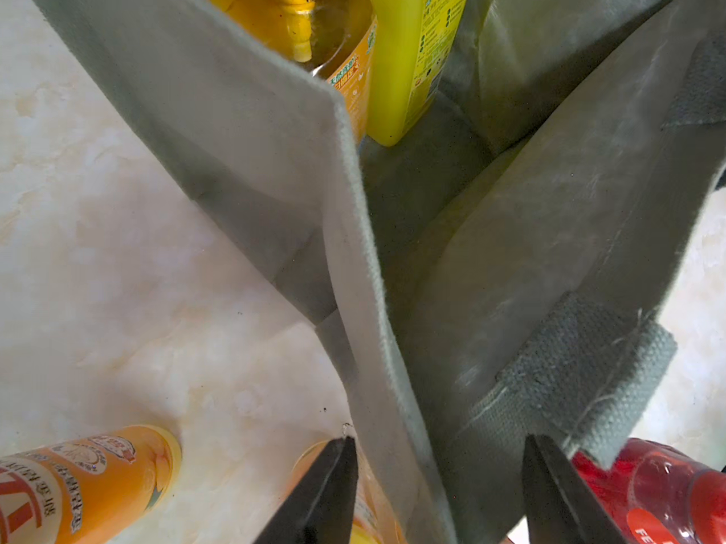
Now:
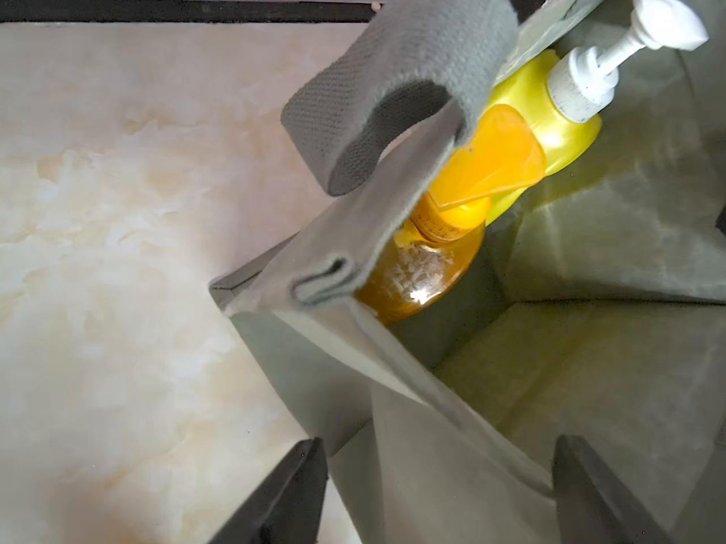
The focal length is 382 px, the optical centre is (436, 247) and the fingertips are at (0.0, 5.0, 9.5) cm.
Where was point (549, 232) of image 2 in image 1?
[501, 38]
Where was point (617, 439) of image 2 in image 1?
[557, 182]
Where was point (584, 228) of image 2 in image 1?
[528, 6]
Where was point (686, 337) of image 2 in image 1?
[634, 51]
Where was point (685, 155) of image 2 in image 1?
out of view
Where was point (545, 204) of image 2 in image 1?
[490, 6]
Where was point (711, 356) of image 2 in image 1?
[660, 52]
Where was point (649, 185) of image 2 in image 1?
out of view
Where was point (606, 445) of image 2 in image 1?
[545, 192]
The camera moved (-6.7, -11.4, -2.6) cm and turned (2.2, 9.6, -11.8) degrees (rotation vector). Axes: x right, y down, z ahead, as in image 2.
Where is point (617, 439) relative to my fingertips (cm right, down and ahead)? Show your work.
Match in image 1: (557, 182)
Lens distortion: small
With the camera's turn undone = (557, 182) rotated by (-2.2, -9.6, 11.8) degrees = (498, 218)
Disparity in y = 218 - 439 = -221 px
Pixels from centre = 218 - 247 = -29 px
Depth = (focal length * move down - pixels from centre * move ahead) / disparity = (382 * (-11.4) - (-29) * (-2.6)) / (-221) = (-4354.8 - 75.4) / (-221) = -4430.2 / (-221) = 20.0 cm
Right of the camera: about 9.5 cm
Down from the camera: about 9.4 cm
Offset = (right, down, depth) - fingertips = (9.5, 9.4, 20.0) - (0.0, 5.0, 9.5) = (9.5, 4.4, 10.5) cm
Between the fingers? no
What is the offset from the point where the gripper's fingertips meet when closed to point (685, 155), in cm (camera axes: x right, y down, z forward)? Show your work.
Match in image 1: out of view, so can't triangulate
Depth: about 21.7 cm
Right of the camera: about 14.1 cm
Down from the camera: about -4.8 cm
Offset = (right, down, depth) - fingertips = (14.1, -4.8, 21.7) - (0.0, 5.0, 9.5) = (14.1, -9.8, 12.2) cm
Between the fingers? no
